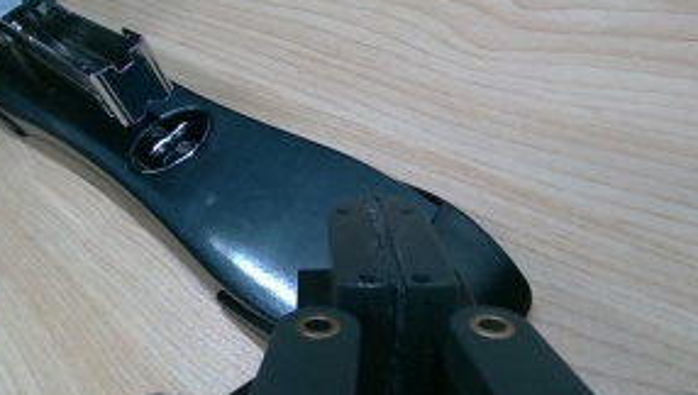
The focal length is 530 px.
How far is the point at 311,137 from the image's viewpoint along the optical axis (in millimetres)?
170

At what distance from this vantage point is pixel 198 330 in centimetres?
13.3

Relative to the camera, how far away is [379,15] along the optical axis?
0.206 m

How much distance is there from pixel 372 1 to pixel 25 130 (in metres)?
0.143

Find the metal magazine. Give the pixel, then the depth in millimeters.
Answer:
[71,42], 154 millimeters

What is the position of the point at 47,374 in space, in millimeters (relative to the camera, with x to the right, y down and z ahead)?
(-79, 46, 134)

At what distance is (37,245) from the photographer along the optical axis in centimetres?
16.5

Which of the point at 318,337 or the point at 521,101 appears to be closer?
the point at 318,337

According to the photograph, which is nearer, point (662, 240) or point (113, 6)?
point (662, 240)

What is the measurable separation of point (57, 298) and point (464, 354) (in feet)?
0.428

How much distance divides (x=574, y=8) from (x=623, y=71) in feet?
0.118

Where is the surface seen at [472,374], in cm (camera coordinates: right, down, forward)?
(1.4, 2.1, 6.2)

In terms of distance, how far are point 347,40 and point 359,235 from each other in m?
0.130

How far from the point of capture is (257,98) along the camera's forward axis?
18.9 cm

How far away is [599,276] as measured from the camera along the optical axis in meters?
0.120

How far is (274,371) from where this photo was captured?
0.197 feet

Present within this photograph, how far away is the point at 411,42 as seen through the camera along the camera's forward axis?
7.48 inches

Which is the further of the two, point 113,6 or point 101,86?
point 113,6
